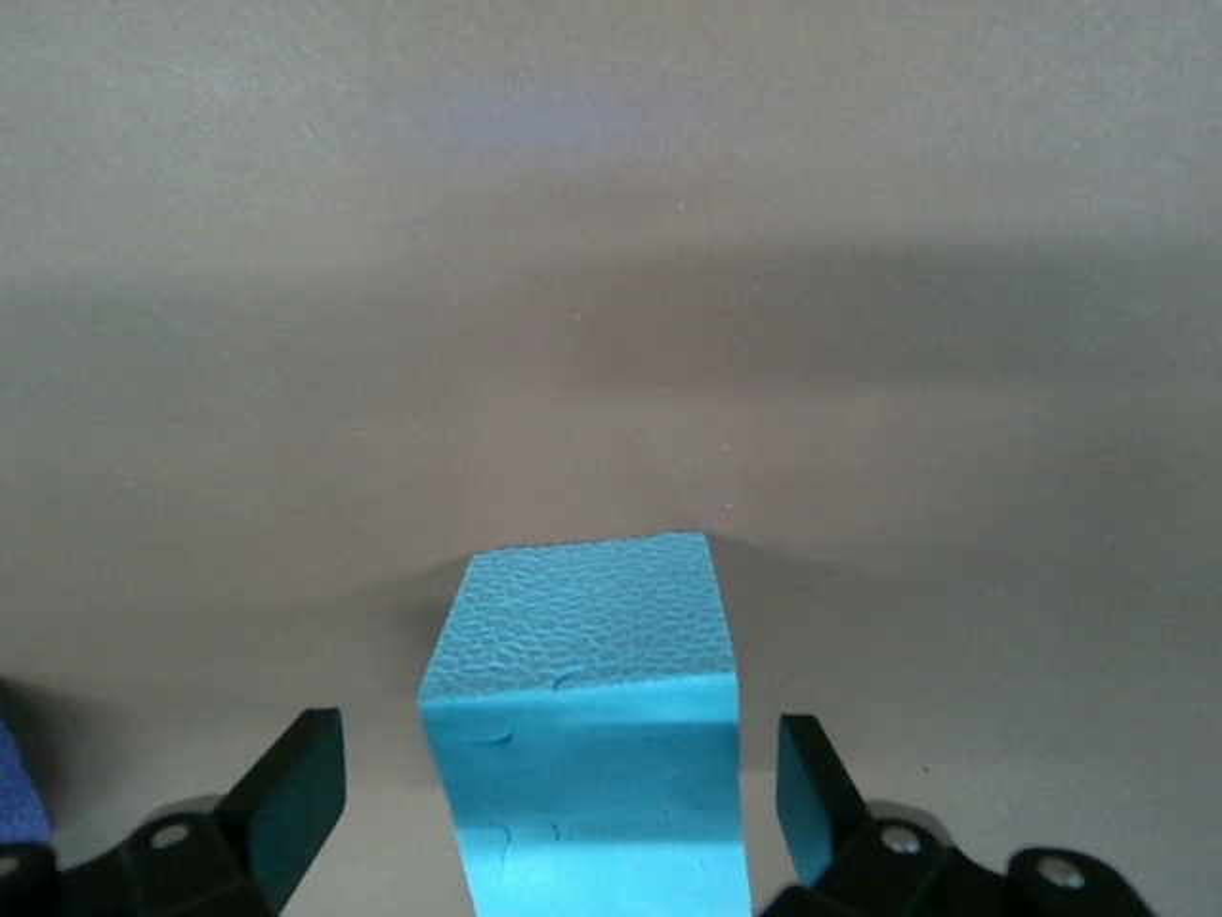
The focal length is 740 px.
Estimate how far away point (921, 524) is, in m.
0.183
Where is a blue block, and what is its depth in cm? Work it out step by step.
Location: (579, 692)
Edge pixels: (431, 742), (736, 723)
Size in the image = sqrt((736 - 431)^2 + (742 - 723)^2) = 306 px
Actual size: about 5.6 cm
Distance from the camera = focal length * actual size / size in the image = 740 * 5.6 / 306 = 13.5 cm
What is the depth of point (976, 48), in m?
0.146
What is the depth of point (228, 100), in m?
0.150
